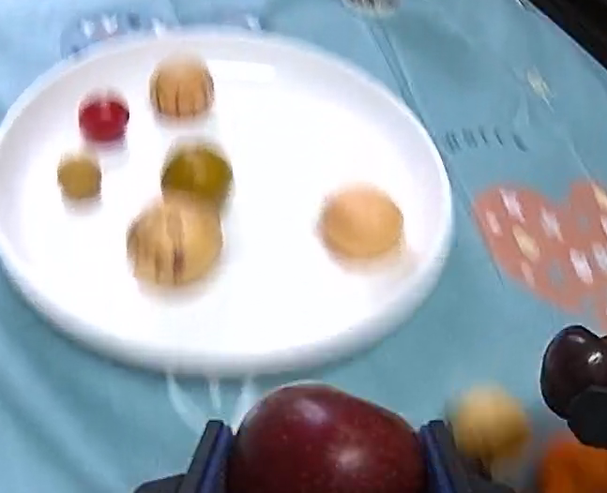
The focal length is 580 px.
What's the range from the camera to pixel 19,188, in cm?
Around 27.8 centimetres.

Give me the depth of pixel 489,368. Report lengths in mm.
About 286 millimetres.

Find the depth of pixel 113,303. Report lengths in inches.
Approximately 10.3 inches.

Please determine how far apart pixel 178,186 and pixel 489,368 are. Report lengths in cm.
18.5 centimetres

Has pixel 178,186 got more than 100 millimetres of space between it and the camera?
yep

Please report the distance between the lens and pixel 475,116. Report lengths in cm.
I'd say 43.2 centimetres.

